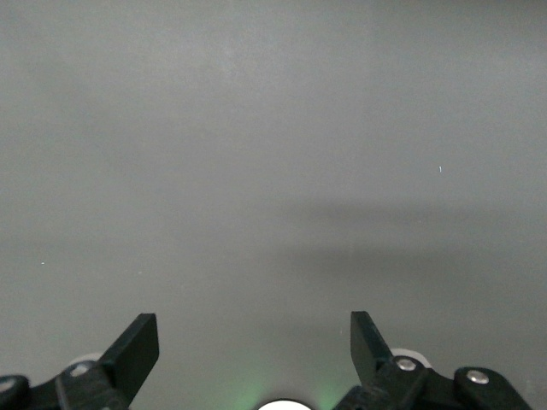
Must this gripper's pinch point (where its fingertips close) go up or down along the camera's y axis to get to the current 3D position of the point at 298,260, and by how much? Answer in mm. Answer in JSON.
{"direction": "down", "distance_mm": 29}

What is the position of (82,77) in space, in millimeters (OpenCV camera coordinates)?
(-307, -208, 520)

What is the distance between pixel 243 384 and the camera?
2.153ft

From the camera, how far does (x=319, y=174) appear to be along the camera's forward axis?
0.54 metres

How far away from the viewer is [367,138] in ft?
1.70

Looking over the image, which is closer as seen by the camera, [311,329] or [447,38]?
[447,38]

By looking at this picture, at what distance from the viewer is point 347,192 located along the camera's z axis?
54.2 centimetres

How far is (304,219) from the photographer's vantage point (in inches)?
22.01

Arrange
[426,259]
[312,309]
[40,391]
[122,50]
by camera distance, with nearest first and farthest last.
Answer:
[40,391], [122,50], [426,259], [312,309]

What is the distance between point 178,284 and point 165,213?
0.445ft

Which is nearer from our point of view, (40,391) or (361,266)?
(40,391)

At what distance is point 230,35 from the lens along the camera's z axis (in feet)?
1.61

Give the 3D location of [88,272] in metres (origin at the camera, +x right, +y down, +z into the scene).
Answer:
(-0.349, 0.118, 0.611)

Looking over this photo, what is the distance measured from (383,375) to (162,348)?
64.2 centimetres

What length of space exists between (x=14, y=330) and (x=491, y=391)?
0.83 meters

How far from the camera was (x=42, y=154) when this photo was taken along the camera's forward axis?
1.826 ft

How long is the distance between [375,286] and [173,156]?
0.41 metres

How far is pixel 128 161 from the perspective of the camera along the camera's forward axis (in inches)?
21.68

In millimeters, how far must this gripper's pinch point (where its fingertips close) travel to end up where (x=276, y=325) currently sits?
477

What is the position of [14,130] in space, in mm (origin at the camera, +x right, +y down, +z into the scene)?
(-436, -131, 549)

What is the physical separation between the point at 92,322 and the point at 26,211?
0.24 meters

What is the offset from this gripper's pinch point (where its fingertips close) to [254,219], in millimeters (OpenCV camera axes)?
(-27, -43, 400)

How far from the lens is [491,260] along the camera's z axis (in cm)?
55.8

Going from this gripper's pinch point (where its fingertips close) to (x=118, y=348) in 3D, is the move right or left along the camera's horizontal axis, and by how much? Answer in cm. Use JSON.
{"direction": "left", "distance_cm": 4.7}

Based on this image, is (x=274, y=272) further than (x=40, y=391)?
Yes

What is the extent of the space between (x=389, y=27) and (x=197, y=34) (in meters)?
0.28

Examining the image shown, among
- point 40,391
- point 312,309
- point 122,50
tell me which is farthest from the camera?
point 312,309
